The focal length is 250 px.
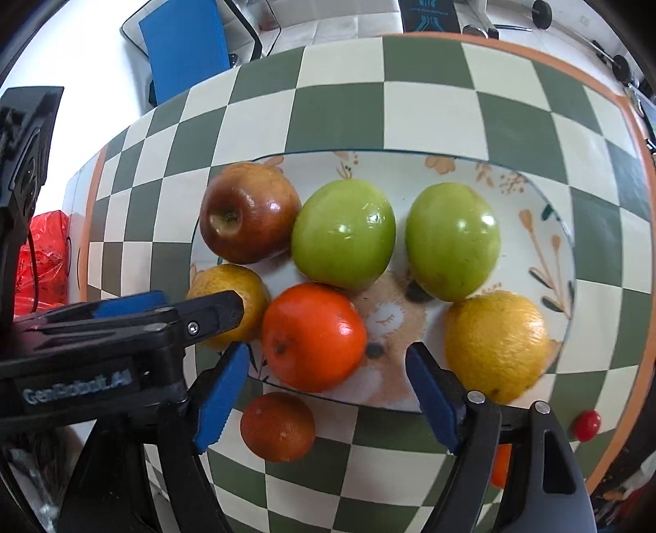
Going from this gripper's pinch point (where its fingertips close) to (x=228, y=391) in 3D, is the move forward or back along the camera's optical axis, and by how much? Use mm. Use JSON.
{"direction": "back", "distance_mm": 41}

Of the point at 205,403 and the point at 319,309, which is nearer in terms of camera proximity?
the point at 205,403

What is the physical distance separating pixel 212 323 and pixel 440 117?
20.2 centimetres

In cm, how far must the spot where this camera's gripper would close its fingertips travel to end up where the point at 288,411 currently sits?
6.1

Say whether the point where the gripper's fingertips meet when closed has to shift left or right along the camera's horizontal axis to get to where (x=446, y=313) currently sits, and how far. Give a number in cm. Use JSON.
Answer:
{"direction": "right", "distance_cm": 7.5}

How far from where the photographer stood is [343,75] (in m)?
0.169

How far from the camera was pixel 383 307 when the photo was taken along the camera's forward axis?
158mm

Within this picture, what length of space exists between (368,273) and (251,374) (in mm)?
109

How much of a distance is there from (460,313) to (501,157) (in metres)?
0.125

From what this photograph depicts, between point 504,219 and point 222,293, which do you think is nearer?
point 222,293

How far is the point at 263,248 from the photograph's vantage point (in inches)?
5.28

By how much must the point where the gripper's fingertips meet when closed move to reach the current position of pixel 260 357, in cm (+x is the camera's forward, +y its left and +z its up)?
(3.9, 4.7, -2.0)

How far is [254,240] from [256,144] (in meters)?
0.117

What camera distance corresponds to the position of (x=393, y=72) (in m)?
0.157

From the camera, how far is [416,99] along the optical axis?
0.504ft

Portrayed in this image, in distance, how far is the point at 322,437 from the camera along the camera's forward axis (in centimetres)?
17.8

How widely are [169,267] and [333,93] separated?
8.89 inches

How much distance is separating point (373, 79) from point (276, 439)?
280 millimetres

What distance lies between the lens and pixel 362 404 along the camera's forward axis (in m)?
0.141

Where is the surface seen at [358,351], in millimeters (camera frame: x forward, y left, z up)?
(120, -16, -36)

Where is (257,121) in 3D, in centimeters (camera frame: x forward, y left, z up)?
(19.2, 6.3, 14.2)

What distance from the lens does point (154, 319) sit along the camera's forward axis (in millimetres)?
68

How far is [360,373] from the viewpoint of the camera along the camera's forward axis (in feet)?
0.505

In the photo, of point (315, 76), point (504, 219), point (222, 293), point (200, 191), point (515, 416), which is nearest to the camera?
point (515, 416)

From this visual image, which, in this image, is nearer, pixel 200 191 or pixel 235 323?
pixel 235 323

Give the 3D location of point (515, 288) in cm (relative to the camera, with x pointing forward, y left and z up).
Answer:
(13.1, -12.3, -0.7)

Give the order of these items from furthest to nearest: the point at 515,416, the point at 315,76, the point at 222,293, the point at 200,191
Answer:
the point at 200,191 > the point at 315,76 > the point at 222,293 > the point at 515,416
